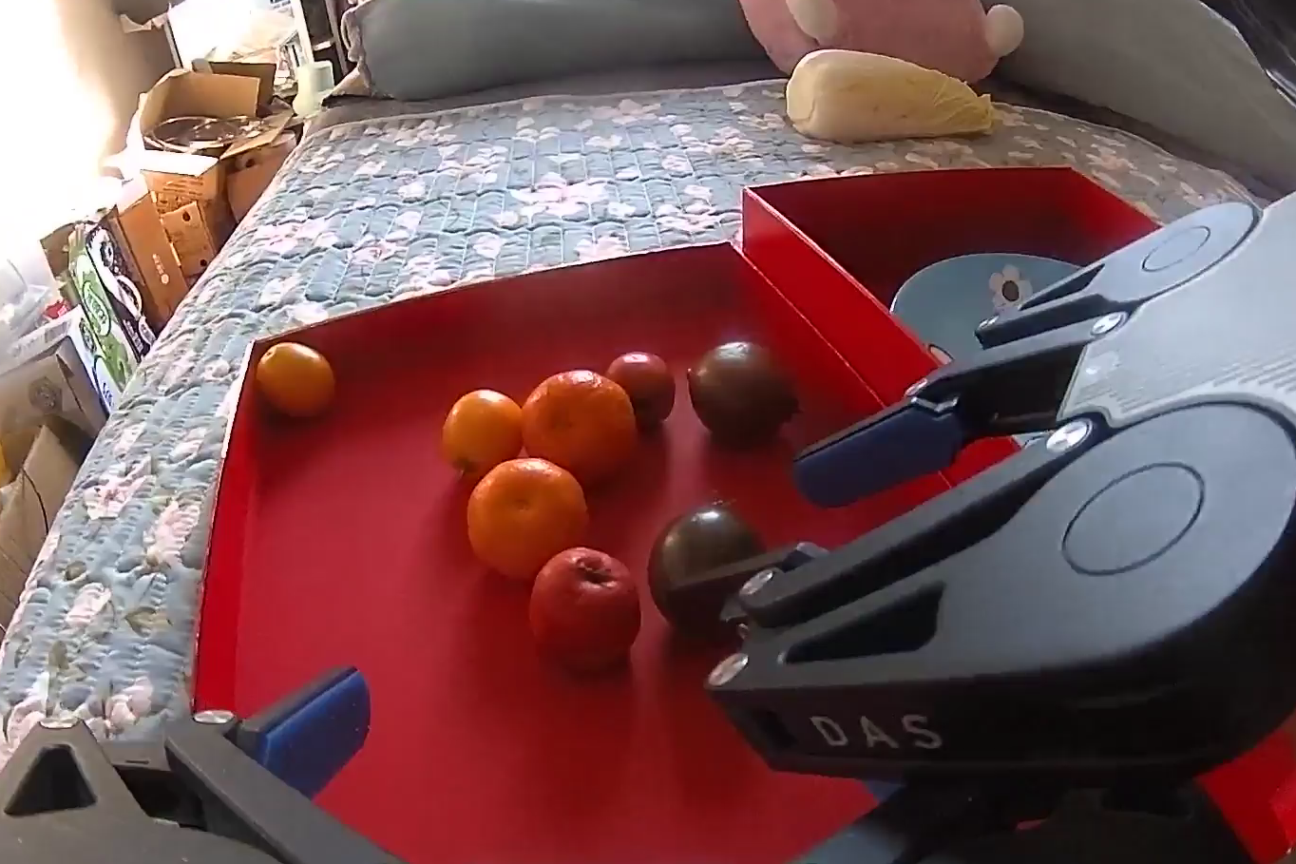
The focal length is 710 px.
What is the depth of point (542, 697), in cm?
20.3
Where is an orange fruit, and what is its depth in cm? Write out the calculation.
Location: (528, 509)
Endpoints: (473, 550), (574, 477)
Apparent span = √((574 − 473)² + (550 − 477)²) = 125 px
Actual span ≈ 3.9 cm
Depth = focal length × actual span / apparent span = 710 × 3.9 / 125 = 22.2 cm
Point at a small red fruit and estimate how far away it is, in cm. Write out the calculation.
Location: (586, 608)
Endpoints: (560, 662), (610, 556)
Apparent span = √((610 − 560)² + (662 − 556)²) = 117 px
Actual span ≈ 3.3 cm
Depth = focal length × actual span / apparent span = 710 × 3.3 / 117 = 20.0 cm
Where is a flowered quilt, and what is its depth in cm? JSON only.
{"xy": [386, 209], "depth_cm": 46.5}
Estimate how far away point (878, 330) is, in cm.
23.2
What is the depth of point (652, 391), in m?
0.27
